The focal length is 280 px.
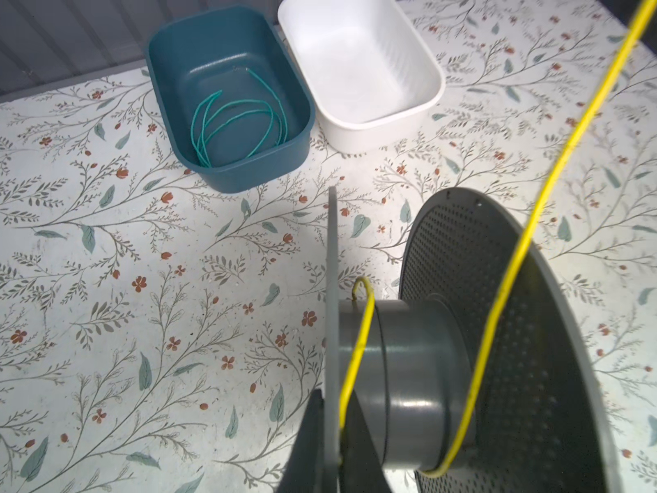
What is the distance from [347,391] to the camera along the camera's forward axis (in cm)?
9.0

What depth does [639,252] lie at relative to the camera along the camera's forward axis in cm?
32.8

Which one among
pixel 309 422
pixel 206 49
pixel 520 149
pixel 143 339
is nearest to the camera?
pixel 309 422

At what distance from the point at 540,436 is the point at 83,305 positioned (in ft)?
1.332

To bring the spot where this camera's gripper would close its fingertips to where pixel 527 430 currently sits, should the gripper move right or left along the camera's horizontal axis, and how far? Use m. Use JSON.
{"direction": "right", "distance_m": 0.064}

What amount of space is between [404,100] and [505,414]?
40.1 centimetres

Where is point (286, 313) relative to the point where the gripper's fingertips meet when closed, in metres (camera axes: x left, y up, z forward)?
(0.046, -0.018, 0.212)

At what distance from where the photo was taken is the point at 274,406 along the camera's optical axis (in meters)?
0.276

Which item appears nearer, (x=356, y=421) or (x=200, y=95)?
(x=356, y=421)

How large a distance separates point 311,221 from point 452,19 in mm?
427

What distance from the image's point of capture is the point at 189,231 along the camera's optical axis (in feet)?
1.117

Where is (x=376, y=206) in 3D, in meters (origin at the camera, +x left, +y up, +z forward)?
(-0.062, 0.047, 0.351)

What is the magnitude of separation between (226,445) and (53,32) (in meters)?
0.570

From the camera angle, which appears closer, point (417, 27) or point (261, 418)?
point (261, 418)

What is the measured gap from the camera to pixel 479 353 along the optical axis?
0.371 feet

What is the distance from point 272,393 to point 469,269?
9.19 inches

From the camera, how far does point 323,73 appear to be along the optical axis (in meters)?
0.424

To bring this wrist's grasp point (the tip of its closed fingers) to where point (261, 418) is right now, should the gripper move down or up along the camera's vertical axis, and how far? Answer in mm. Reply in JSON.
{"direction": "down", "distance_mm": 107}

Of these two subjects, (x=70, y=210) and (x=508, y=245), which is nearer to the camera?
(x=508, y=245)

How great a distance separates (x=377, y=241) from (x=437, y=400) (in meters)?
0.221

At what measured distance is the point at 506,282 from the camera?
9.9 cm

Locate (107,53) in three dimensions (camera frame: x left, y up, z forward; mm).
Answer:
(354, 289, 447)

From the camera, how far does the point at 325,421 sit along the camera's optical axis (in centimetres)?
7.0

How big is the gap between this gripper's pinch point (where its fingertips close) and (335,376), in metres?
0.024

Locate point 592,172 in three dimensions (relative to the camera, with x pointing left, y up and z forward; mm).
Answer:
(-354, 93, 366)

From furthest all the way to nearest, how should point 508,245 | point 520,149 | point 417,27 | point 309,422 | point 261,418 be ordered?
1. point 417,27
2. point 520,149
3. point 261,418
4. point 508,245
5. point 309,422

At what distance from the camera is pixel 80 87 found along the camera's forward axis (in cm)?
42.0
